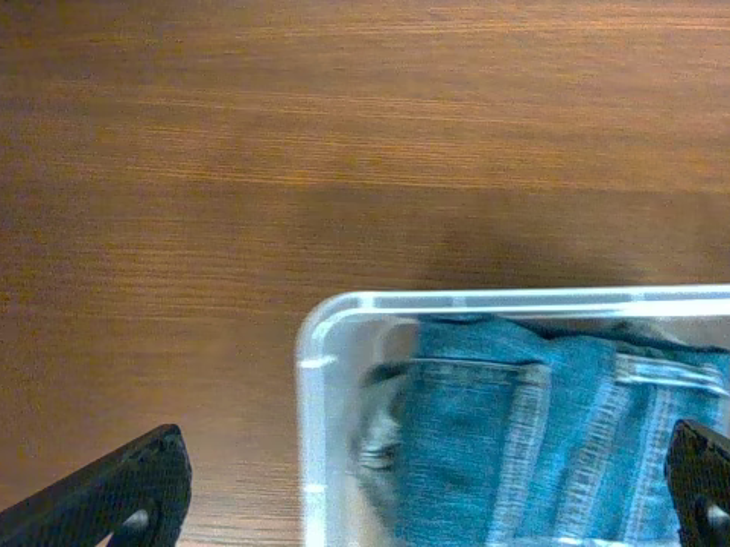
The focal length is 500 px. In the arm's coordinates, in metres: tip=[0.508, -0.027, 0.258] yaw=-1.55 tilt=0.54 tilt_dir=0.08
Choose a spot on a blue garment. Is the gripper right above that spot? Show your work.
Blue garment: pixel (537, 415)
Spot straight below the gripper: (439, 370)
Gap right in the picture ≈ 0.046 m
Gap up in the picture ≈ -0.020 m
Picture right, in the arm's axes = (cos(yaw), sin(yaw)) = (cos(-1.55), sin(-1.55)) = (0.021, -1.000)
Picture up, in the arm's axes = (-sin(yaw), cos(yaw)) = (1.000, 0.021)
Move = gap right × picture right + gap up × picture up = 0.046 × (0.021, -1.000) + (-0.020) × (1.000, 0.021) = (-0.019, -0.046) m
New position = tip + move = (0.508, -0.027) + (-0.019, -0.046) = (0.489, -0.073) m
Distance to move = √((-0.019)² + (-0.046)²) = 0.050 m
Lined up (within 0.02 m)? 0.050 ≥ 0.02, so no
